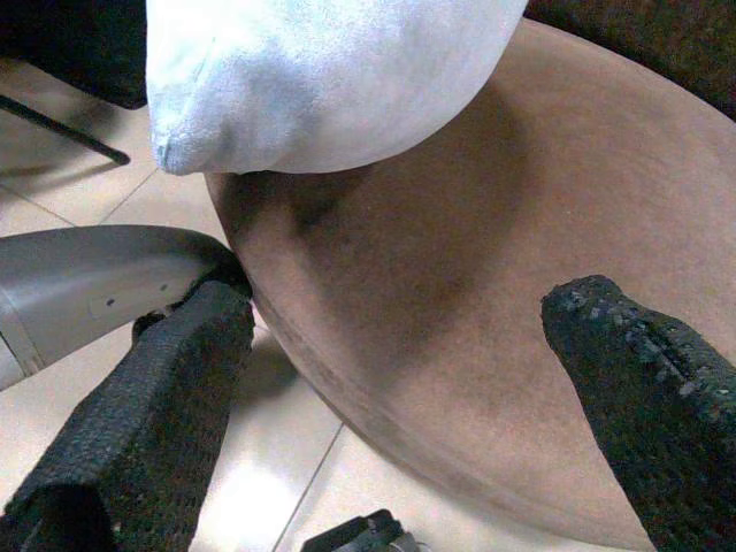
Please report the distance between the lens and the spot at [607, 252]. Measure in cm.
37.7cm from the camera.
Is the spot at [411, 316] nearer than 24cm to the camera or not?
No
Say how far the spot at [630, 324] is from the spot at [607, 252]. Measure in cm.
Around 33.8cm, point to point.
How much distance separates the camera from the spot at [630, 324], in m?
The spot at [630, 324] sits about 0.076m away.
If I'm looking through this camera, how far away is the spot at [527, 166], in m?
Close to 0.410m.
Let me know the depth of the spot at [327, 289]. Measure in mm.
It's 366mm away.
